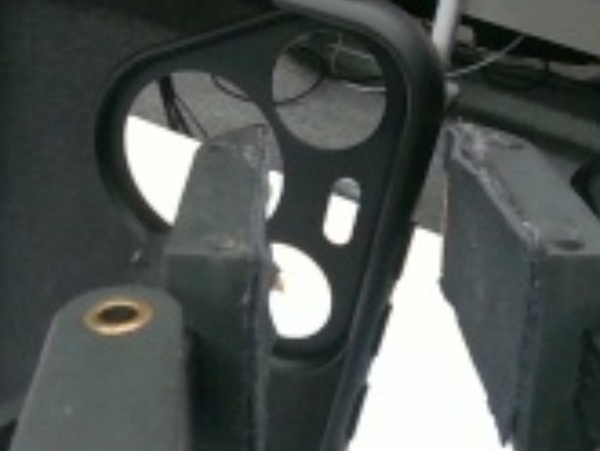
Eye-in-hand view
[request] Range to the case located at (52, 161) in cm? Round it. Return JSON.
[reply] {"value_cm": 12}
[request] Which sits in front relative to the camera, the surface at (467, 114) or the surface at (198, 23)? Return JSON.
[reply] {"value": "surface at (198, 23)"}
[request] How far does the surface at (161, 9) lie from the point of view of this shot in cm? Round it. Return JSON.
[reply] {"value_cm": 12}
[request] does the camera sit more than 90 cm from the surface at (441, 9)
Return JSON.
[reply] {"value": true}
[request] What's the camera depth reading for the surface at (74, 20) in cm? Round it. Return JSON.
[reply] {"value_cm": 12}
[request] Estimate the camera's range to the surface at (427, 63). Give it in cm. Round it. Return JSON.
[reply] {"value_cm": 10}
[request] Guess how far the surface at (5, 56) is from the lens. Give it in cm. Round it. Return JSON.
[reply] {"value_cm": 13}
